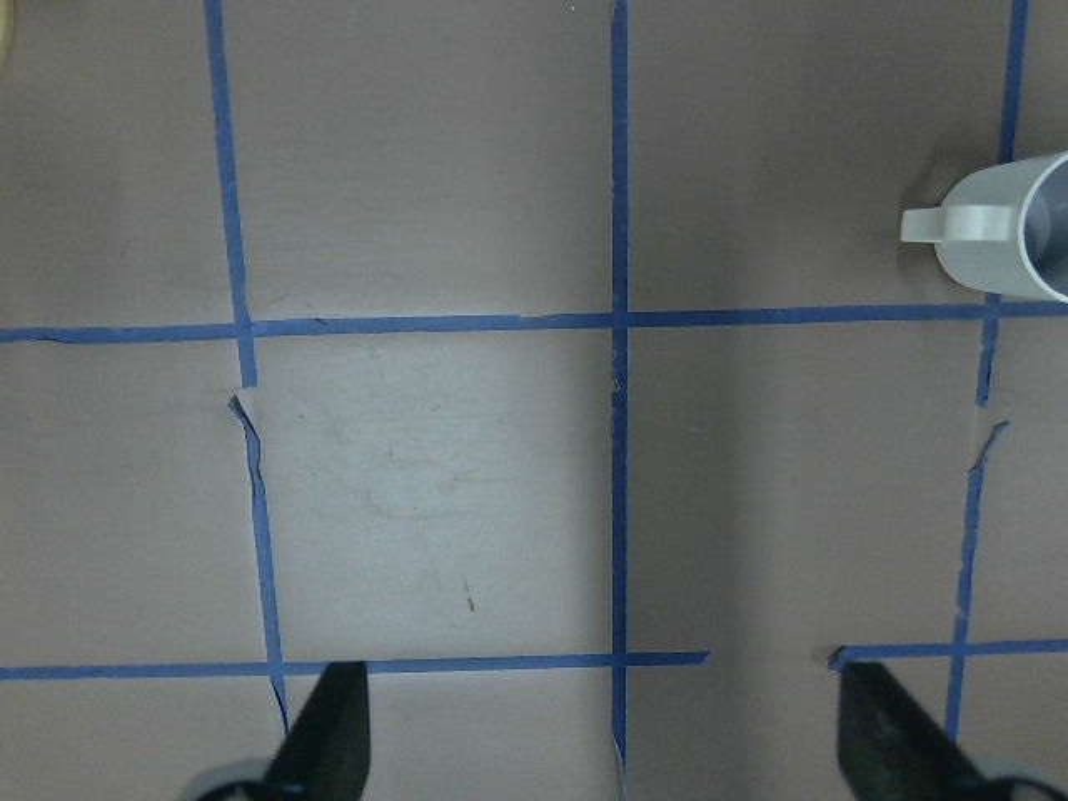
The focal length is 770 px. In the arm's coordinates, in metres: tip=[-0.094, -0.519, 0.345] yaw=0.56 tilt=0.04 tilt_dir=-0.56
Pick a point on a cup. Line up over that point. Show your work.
Cup: pixel (1012, 226)
Going straight down, the gripper lands at: (551, 410)
Error right in the picture ≈ 0.238 m
Error up in the picture ≈ 0.106 m
Picture right, in the arm's axes = (cos(yaw), sin(yaw)) = (cos(0.56), sin(0.56)) = (0.847, 0.531)
Picture up, in the arm's axes = (-sin(yaw), cos(yaw)) = (-0.531, 0.847)
Move = error right · picture right + error up · picture up = 0.238 · (0.847, 0.531) + 0.106 · (-0.531, 0.847) = (0.145, 0.216) m
Target = tip + move = (-0.094, -0.519) + (0.145, 0.216) = (0.051, -0.303) m
Length of the move = √(0.145² + 0.216²) = 0.260 m
Lined up already (within 0.02 m)? 0.260 ≥ 0.02, so no
